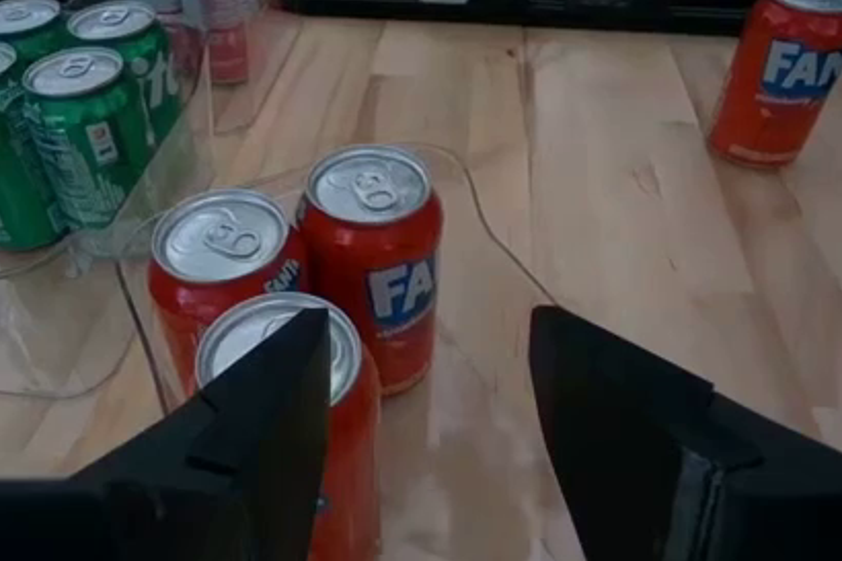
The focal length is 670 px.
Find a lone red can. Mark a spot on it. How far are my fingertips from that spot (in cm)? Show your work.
Where the fingertips would meet: at (424, 341), depth ~ 11.0 cm
Lone red can: at (785, 44), depth ~ 43.0 cm
Ahead = object depth - fingertip depth = 43.0 - 11.0 = 32.0 cm
Right of the fingertips ~ 26.6 cm
Down from the fingertips ~ -13.7 cm
Straight-line distance = sqrt(ahead**2 + right**2 + down**2) = sqrt(32.0**2 + 26.6**2 + (-13.7)**2) = 43.8 cm
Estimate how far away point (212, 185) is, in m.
0.496
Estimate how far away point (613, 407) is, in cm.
7.6
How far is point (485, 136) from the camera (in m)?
0.534
